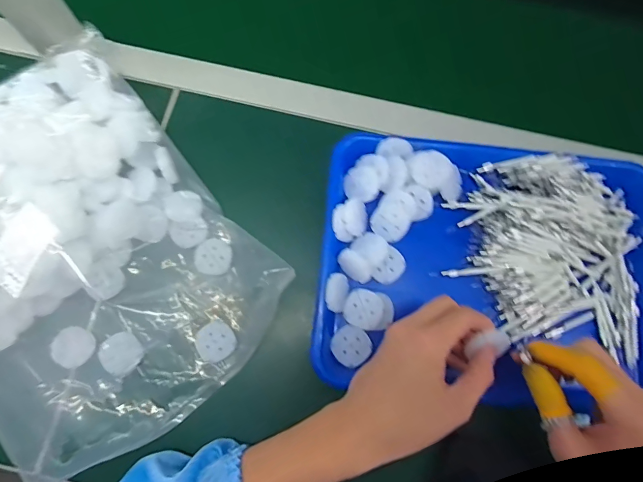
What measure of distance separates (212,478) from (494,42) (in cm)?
81.7

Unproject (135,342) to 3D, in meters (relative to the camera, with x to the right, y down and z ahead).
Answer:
(-0.176, 0.097, 0.375)

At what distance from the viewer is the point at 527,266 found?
37.4cm

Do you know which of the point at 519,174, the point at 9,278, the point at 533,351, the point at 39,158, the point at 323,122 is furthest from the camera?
the point at 323,122

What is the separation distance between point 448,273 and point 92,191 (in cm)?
35.0

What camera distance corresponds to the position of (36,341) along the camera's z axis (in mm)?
381

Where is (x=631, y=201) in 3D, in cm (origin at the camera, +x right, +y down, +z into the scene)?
(32.3, -4.1, 40.8)

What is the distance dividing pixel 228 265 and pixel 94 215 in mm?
133

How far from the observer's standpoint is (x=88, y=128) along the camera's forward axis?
0.367 m

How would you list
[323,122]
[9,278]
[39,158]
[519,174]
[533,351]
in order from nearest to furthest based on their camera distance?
[9,278] < [533,351] < [39,158] < [519,174] < [323,122]

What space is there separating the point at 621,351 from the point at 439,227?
205 millimetres

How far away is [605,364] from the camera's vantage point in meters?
0.295

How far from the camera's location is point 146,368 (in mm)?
370

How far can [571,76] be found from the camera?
719 millimetres

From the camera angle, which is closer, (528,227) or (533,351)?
(533,351)

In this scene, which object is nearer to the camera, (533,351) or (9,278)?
(9,278)

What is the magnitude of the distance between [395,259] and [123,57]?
1.210 ft

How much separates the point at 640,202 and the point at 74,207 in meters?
0.562

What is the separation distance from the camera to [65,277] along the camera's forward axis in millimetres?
374

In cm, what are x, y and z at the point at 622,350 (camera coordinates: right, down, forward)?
(28.6, 10.4, 37.2)

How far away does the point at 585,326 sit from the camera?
1.261 feet

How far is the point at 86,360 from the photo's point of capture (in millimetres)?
365

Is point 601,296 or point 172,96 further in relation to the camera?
point 172,96
